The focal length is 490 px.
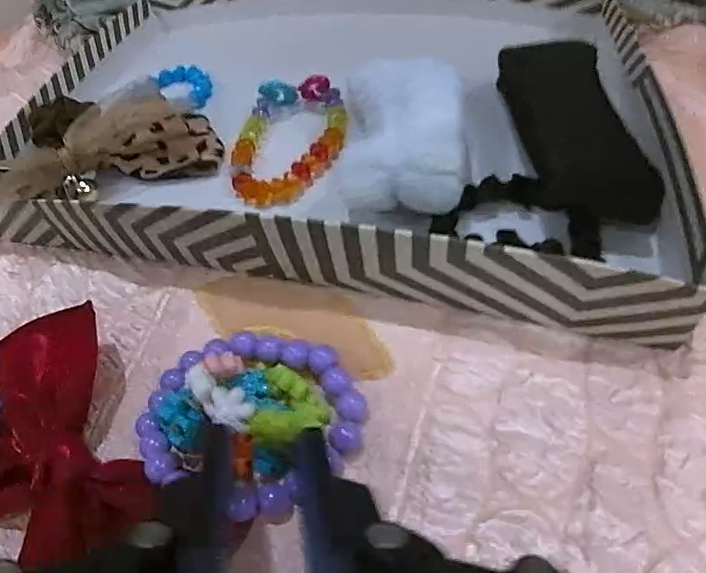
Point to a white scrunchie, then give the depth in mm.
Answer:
(407, 145), 154 mm

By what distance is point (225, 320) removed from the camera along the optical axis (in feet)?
0.55

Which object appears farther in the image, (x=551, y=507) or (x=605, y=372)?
(x=605, y=372)

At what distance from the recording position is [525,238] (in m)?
0.17

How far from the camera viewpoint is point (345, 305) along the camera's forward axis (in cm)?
16.4

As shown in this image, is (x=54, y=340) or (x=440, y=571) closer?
(x=440, y=571)

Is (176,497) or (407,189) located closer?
(176,497)

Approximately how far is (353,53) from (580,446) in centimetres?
23.2

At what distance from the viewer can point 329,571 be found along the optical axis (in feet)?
0.24

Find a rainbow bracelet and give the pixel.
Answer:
(286, 145)

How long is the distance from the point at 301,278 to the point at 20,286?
0.433 ft

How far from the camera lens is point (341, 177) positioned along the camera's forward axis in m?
0.16

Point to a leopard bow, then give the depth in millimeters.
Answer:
(150,152), 215 millimeters

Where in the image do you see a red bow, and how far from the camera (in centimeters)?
(46, 391), 13.0 centimeters

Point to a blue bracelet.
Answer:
[189, 77]

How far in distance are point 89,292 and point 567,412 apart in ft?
0.60

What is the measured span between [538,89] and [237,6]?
0.768 feet

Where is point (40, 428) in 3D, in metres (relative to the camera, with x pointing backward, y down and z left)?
(-0.122, 0.043, 0.094)

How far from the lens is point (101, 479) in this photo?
0.12 meters

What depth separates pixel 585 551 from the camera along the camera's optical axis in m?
0.11

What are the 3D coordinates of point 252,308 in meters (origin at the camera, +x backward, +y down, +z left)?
(-0.168, 0.007, 0.035)

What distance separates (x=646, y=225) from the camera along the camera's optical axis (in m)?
0.17

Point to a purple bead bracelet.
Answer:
[344, 391]
